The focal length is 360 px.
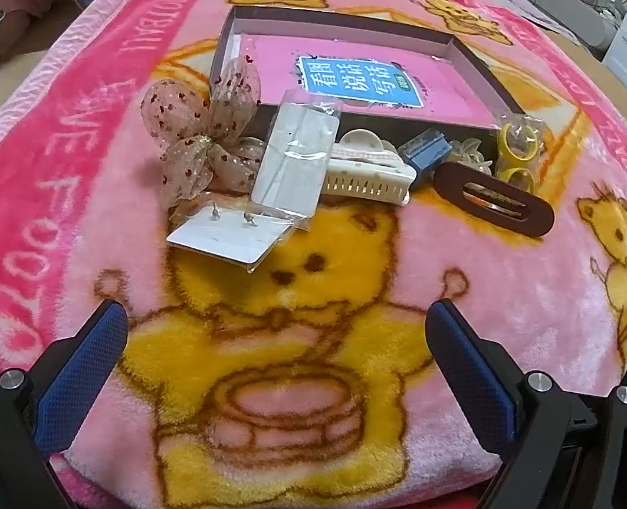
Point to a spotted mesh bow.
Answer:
(204, 130)

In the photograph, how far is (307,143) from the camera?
220 millimetres

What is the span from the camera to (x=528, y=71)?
0.488 metres

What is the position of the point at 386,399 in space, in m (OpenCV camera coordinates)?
(0.041, 0.081, 0.188)

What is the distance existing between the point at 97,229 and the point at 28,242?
0.184 feet

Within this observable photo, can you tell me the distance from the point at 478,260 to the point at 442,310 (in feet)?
0.483

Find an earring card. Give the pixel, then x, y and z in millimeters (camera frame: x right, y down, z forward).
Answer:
[228, 236], at (-46, -9, 193)

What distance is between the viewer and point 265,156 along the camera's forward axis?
218 millimetres

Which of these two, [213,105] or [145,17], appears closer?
[213,105]

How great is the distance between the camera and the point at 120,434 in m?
0.157

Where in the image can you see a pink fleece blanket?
(334, 254)

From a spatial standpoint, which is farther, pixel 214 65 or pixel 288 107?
pixel 214 65

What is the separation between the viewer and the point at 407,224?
0.242 meters

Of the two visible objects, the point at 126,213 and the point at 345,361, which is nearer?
the point at 345,361

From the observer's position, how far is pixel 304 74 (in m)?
0.334

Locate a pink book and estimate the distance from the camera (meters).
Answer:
[364,77], 0.345 meters

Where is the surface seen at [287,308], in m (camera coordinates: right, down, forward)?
(-0.014, 0.029, 0.198)

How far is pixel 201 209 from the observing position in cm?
21.1

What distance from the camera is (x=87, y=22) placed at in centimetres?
33.8

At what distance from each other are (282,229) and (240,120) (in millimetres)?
84

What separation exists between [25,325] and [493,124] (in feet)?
1.470
